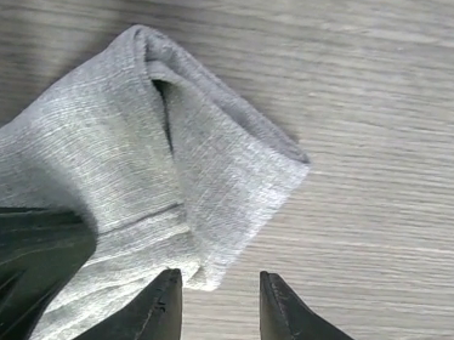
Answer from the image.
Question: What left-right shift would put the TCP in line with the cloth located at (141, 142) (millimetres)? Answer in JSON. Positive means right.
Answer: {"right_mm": -26}

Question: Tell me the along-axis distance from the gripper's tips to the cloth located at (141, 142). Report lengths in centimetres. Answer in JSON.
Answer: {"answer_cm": 4.0}

